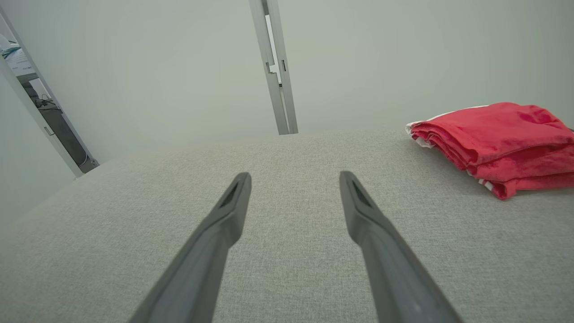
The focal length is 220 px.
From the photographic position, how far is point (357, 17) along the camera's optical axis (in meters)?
0.630

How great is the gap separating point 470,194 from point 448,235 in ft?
0.249

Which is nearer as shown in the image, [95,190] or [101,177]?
[95,190]

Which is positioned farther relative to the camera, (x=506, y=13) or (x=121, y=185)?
(x=506, y=13)

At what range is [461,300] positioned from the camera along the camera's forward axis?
17.3 centimetres

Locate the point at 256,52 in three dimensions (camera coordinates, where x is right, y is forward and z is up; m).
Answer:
(-0.099, 0.730, 0.359)

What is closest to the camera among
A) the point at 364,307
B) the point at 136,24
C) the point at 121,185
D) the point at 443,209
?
the point at 364,307

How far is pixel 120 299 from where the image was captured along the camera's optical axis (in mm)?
230

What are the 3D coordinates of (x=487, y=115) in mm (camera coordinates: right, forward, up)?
(267, 285, 62)

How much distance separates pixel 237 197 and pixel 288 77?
0.730m

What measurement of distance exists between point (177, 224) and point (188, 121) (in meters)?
0.704

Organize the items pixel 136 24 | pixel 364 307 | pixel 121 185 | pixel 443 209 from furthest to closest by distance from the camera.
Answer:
1. pixel 136 24
2. pixel 121 185
3. pixel 443 209
4. pixel 364 307

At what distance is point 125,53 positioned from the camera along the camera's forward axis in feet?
2.625

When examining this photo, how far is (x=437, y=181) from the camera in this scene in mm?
282

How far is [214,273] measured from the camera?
6.5 centimetres

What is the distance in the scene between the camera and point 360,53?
0.677 metres

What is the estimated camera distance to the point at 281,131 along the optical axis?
0.860 meters

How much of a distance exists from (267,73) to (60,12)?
0.802 metres

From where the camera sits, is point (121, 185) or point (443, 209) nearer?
point (443, 209)

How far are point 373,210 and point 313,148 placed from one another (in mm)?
339

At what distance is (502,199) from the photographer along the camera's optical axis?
9.40 inches

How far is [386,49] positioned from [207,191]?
2.140 feet

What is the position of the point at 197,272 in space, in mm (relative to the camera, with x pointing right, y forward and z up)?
(-24, 60, -31)
